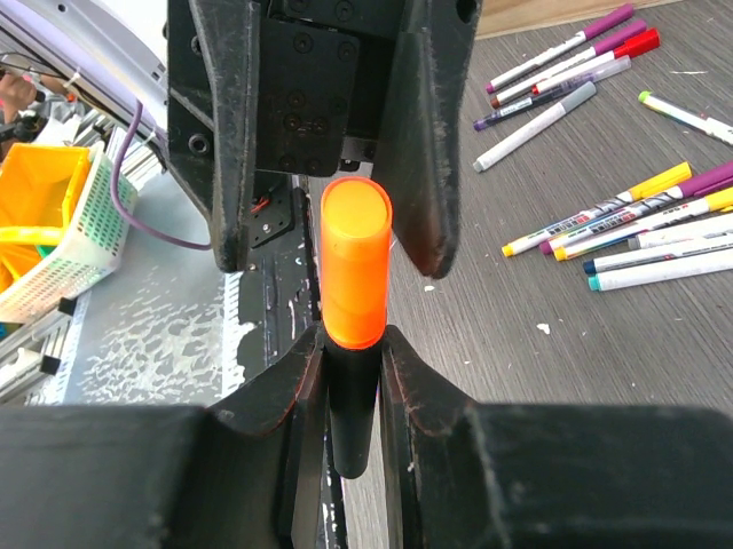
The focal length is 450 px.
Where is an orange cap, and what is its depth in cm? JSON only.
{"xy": [355, 205], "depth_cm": 9.4}
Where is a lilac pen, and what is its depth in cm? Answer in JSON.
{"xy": [510, 74], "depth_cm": 45.3}
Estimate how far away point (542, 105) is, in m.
0.42
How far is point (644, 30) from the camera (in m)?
0.39
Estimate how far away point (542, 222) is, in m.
0.37
